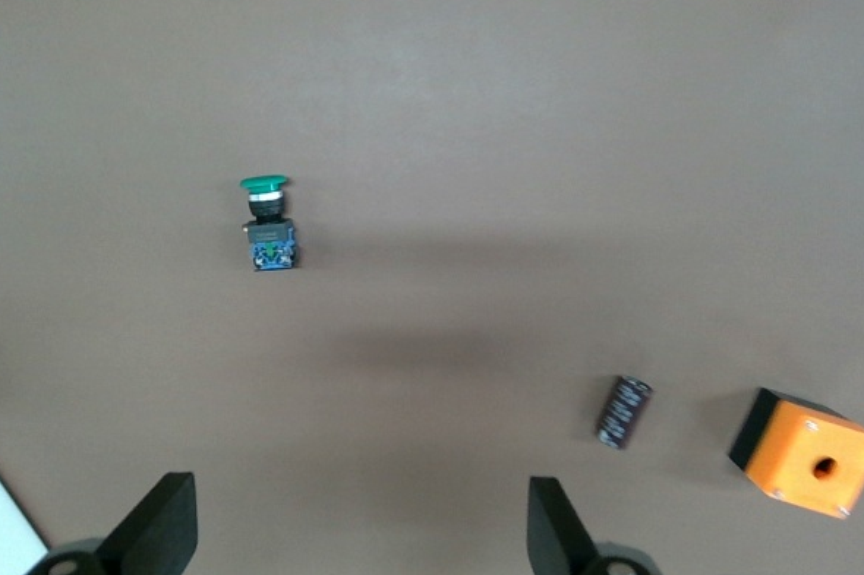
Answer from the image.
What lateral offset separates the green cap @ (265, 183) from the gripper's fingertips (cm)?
left by 10.1
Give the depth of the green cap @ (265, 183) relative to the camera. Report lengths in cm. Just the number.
46.6
